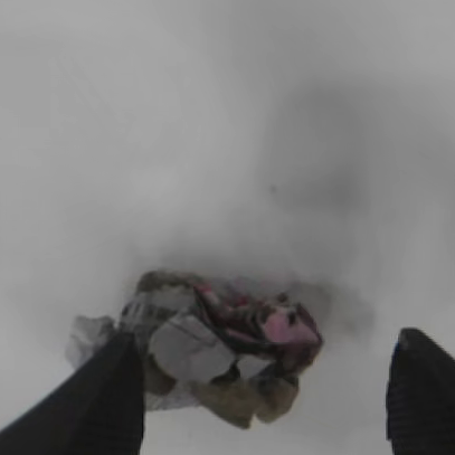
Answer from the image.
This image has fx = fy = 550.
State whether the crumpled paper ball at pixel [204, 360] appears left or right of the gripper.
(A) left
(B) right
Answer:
(A) left
